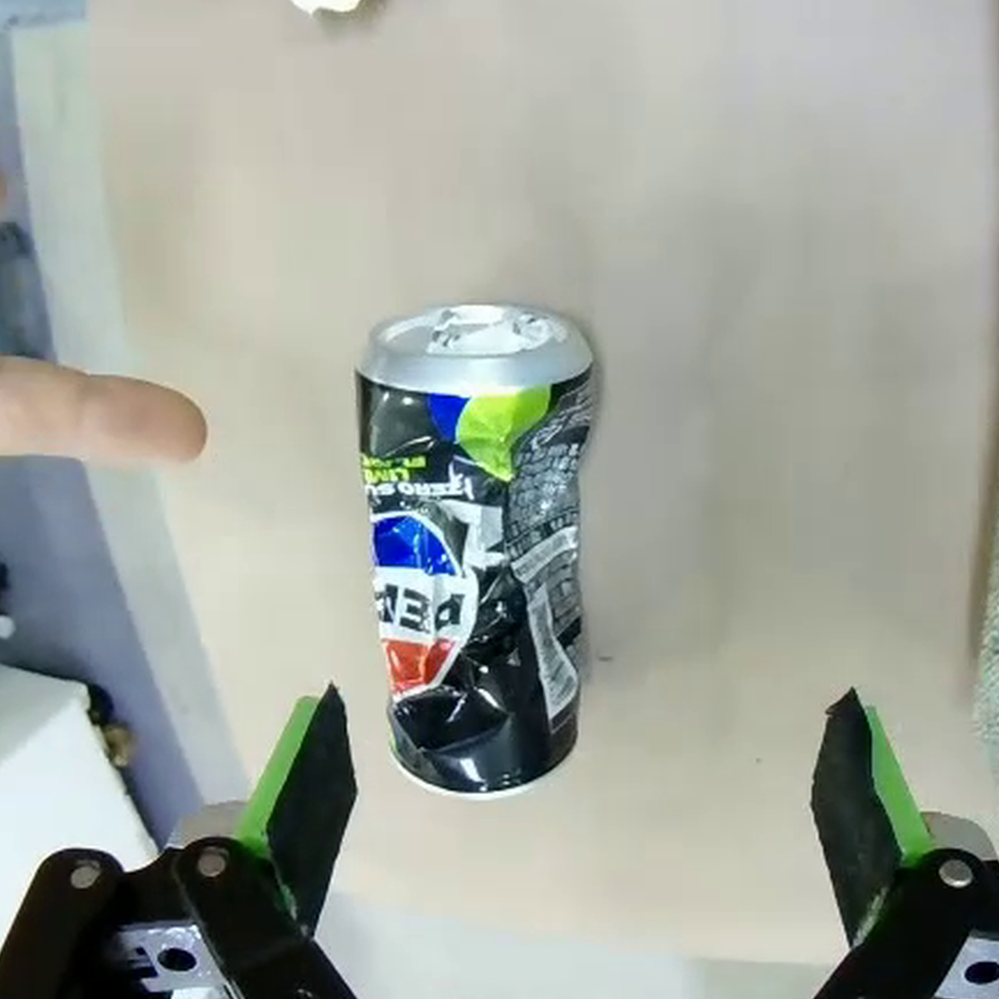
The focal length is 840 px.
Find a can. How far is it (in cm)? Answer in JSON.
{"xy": [472, 549], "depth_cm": 18.0}
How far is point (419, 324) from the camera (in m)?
0.183
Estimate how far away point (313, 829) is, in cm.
12.0
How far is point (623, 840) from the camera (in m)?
0.261
